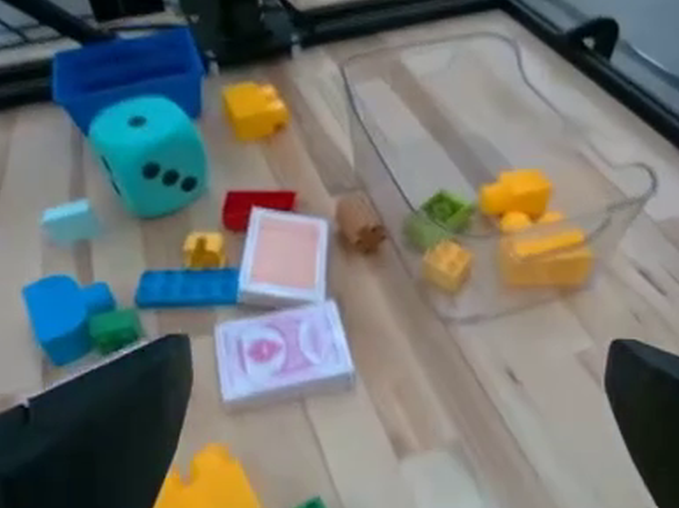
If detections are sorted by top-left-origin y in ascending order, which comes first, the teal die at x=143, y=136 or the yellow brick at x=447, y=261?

The teal die.

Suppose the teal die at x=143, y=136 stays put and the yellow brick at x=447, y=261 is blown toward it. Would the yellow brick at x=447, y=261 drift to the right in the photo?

No.

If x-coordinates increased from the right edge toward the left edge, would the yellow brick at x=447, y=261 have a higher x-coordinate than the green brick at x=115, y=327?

No.

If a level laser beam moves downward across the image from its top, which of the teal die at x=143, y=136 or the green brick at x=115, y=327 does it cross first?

The teal die.

